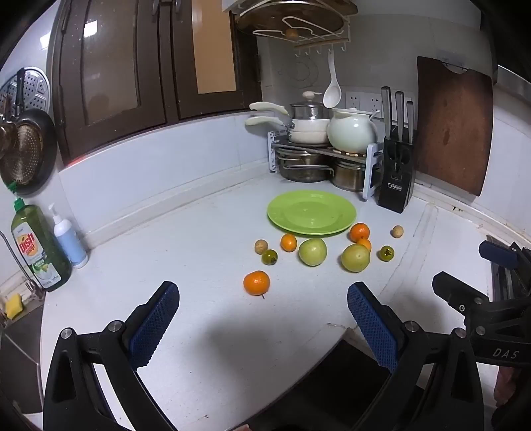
farther from camera (the metal rack seen at (x=277, y=140) vs the green plate): The metal rack.
the orange seen at (x=257, y=281) - width: 4 centimeters.
